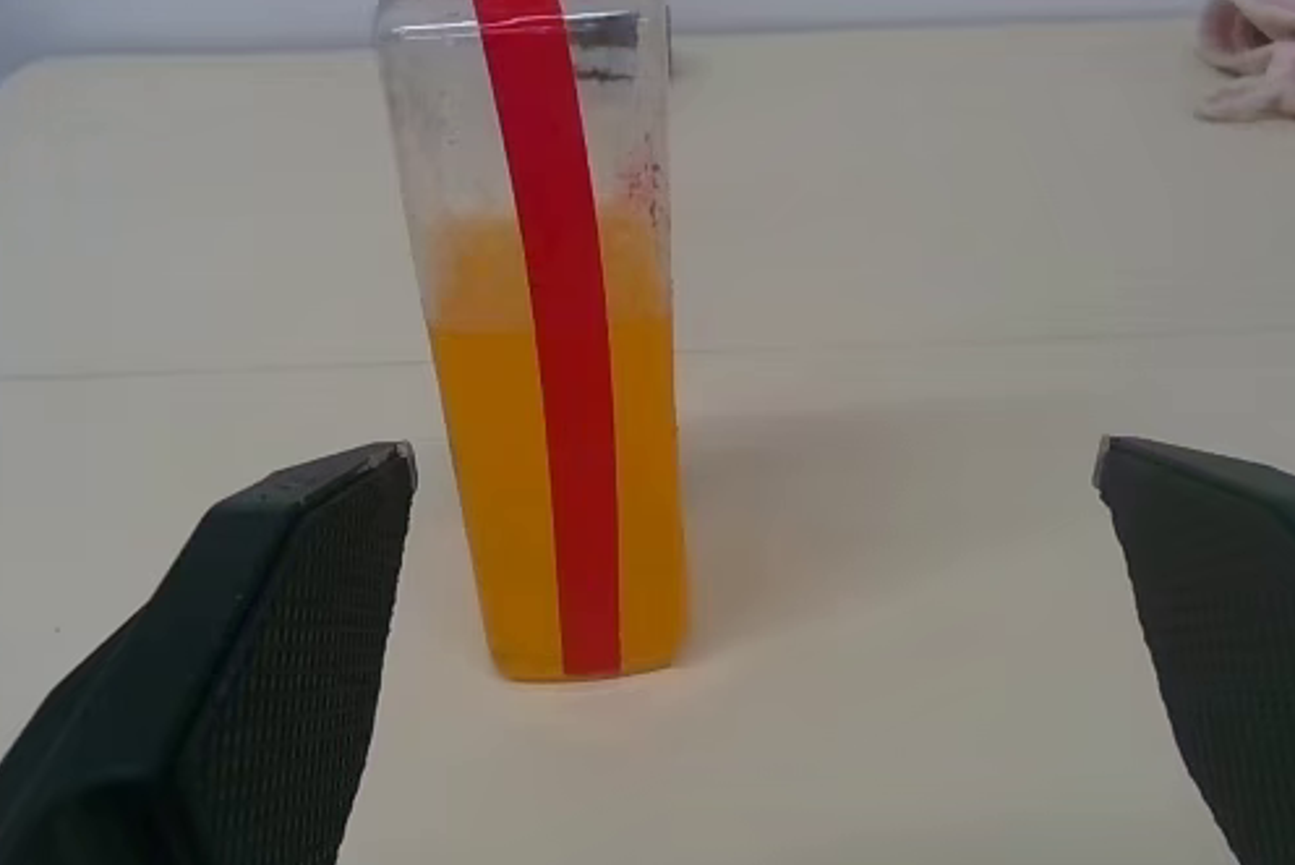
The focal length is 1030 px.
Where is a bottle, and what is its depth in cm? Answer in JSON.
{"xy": [523, 43], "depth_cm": 14.1}
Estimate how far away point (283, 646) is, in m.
0.070
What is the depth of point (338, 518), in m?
0.082
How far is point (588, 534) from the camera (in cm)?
18.3
